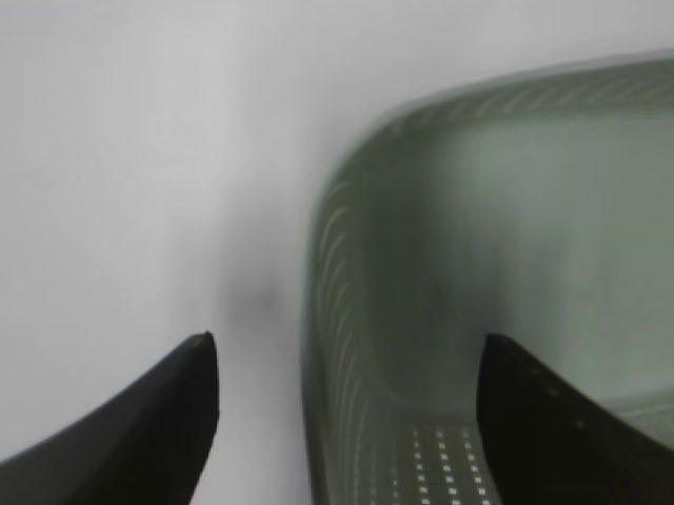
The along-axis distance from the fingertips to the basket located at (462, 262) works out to 9.2 centimeters.
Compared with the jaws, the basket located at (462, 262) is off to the right.
